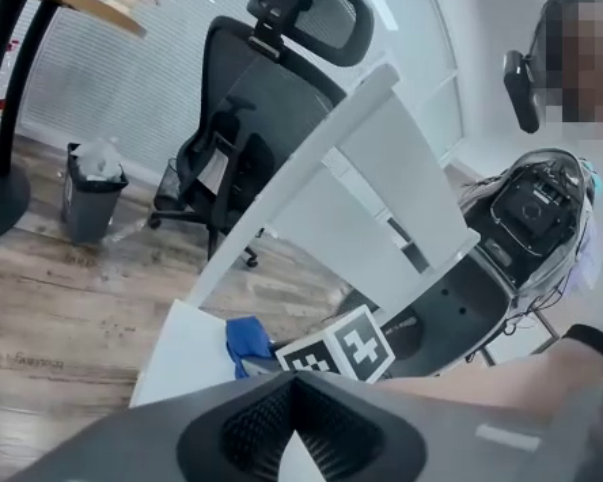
direct distance the seat seen at column 178, row 356–the cloth seen at column 250, row 340 = 10.4 centimeters
the cloth seen at column 250, row 340 camera depth = 27.0 centimeters
distance from camera to the seat seen at column 178, row 356 = 22.0 centimeters
true distance the point at column 207, row 274 to the point at column 315, row 148 = 22.4 centimeters
